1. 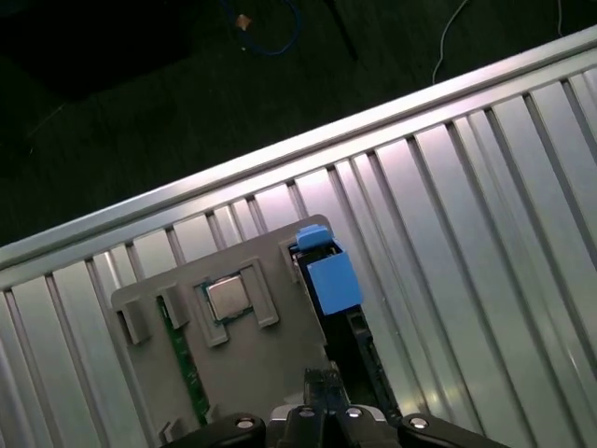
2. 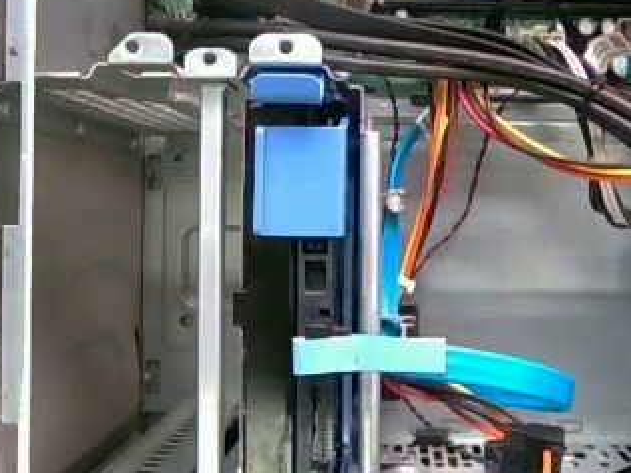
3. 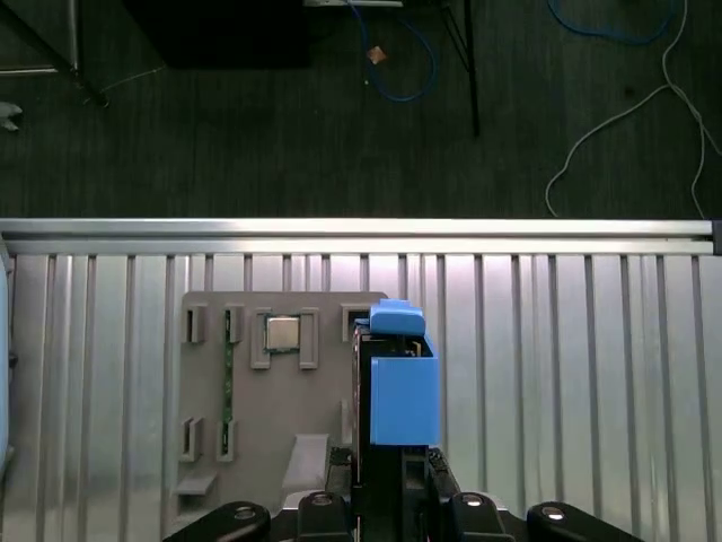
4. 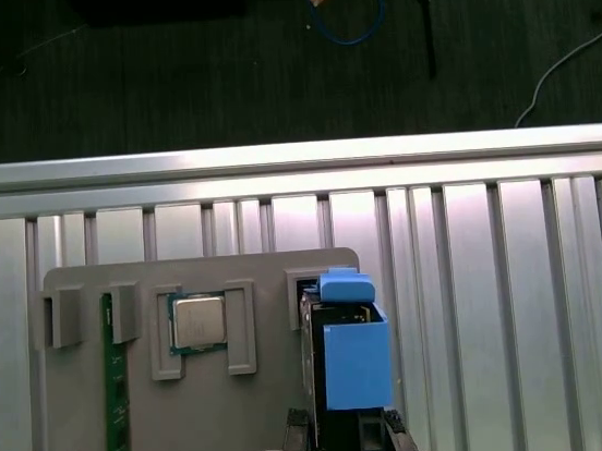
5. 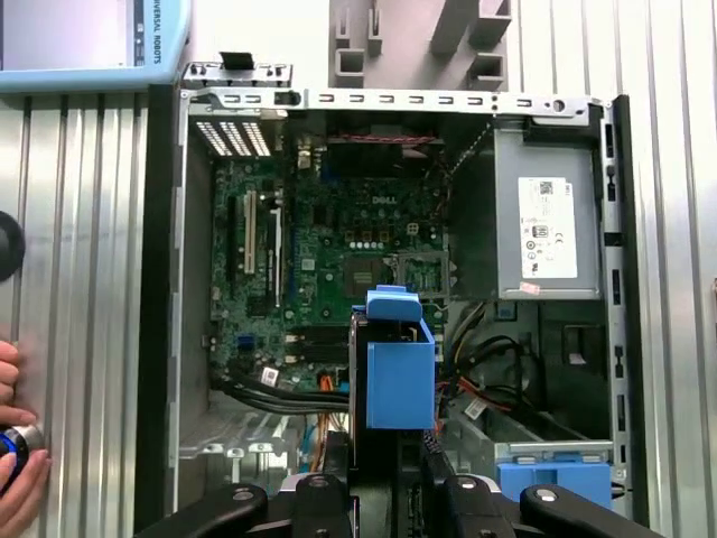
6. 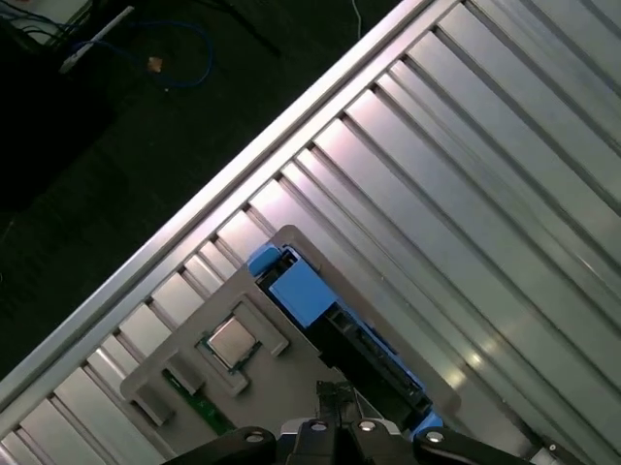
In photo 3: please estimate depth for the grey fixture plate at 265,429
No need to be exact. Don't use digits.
Forty-four centimetres.
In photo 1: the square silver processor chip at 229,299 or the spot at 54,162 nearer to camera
The square silver processor chip at 229,299.
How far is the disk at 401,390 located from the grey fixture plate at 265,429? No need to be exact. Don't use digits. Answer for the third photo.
Thirty-five centimetres.
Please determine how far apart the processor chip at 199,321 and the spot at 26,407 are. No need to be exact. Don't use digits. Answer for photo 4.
Thirteen centimetres.
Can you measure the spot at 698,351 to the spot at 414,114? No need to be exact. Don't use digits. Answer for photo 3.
One hundred five centimetres.
